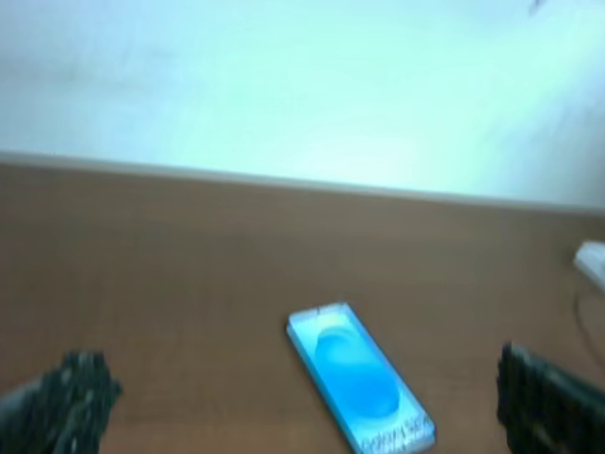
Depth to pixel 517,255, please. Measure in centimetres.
Looks like 62.6 cm.
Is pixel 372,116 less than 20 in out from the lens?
no
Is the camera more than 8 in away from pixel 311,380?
yes
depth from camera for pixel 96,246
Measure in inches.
It's about 18.1 in away.
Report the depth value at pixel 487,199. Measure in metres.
Its depth is about 0.780 m.
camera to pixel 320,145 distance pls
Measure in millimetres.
I'd estimate 667 mm.
